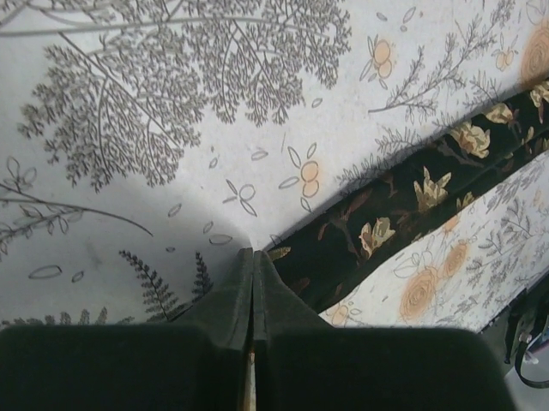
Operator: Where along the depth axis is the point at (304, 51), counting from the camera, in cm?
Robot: 13.8cm
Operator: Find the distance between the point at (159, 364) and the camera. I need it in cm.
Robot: 3.1cm
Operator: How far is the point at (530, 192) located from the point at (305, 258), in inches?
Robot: 9.9in
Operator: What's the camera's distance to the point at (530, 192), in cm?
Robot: 31.1cm
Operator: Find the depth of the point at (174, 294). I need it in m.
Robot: 0.138m
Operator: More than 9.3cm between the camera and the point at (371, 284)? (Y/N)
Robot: Y
